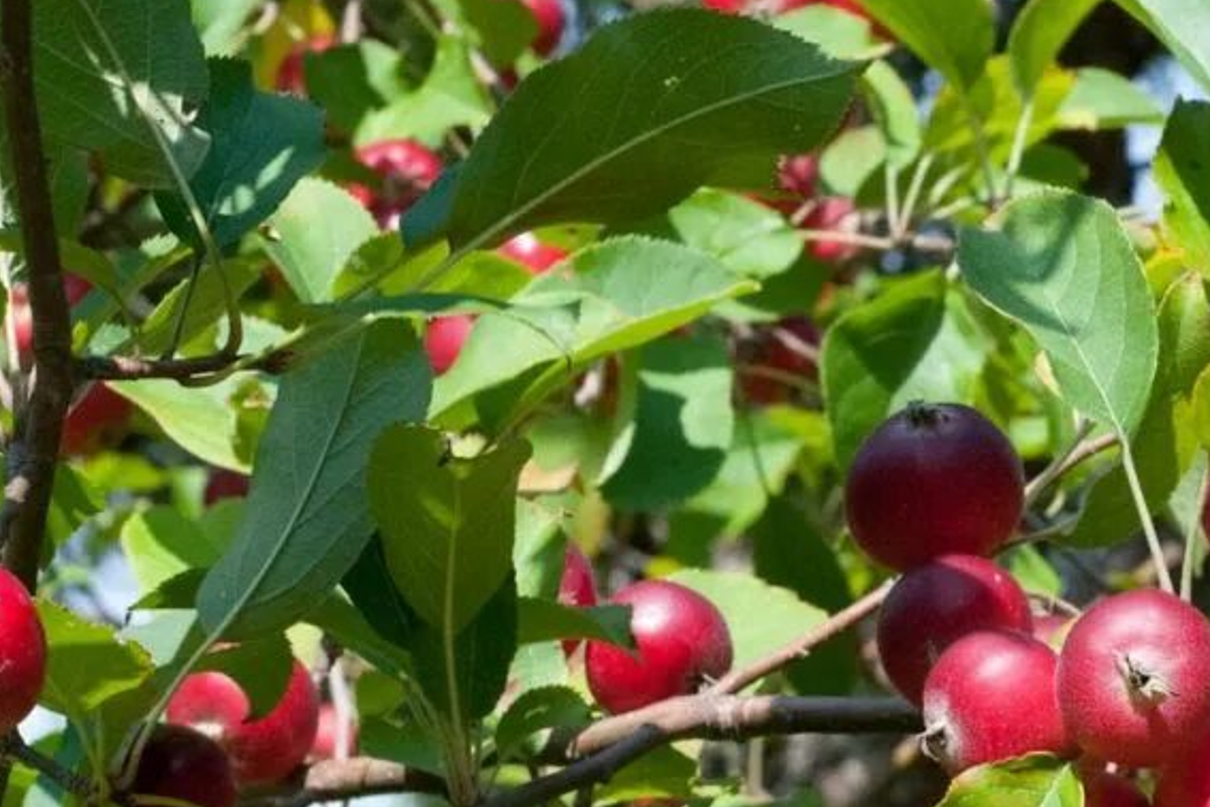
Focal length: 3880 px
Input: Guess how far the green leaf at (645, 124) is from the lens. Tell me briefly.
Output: Looking through the camera, the green leaf at (645, 124) is about 23.5 in away.
